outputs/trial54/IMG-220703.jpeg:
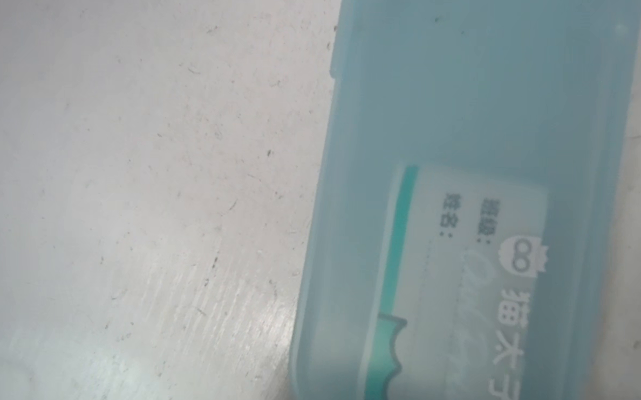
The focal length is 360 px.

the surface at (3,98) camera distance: 7 in.
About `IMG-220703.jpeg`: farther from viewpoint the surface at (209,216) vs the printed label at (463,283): The surface at (209,216).
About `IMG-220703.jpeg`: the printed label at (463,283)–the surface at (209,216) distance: 3 in.
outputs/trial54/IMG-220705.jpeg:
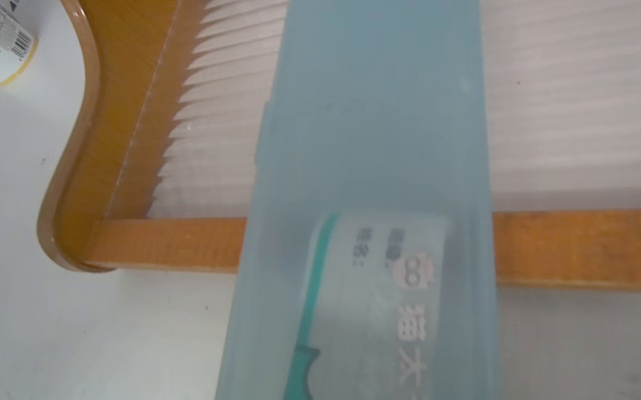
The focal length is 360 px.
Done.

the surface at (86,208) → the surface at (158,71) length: 3 in.
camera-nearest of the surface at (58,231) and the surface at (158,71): The surface at (58,231).
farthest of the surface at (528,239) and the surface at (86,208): The surface at (86,208).
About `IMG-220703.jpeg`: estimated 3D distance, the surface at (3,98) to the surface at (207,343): 5 in.
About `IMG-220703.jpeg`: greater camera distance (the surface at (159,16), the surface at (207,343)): The surface at (159,16).
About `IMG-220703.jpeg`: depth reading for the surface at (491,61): 4 in.
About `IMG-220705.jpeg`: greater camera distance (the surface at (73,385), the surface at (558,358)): The surface at (73,385).
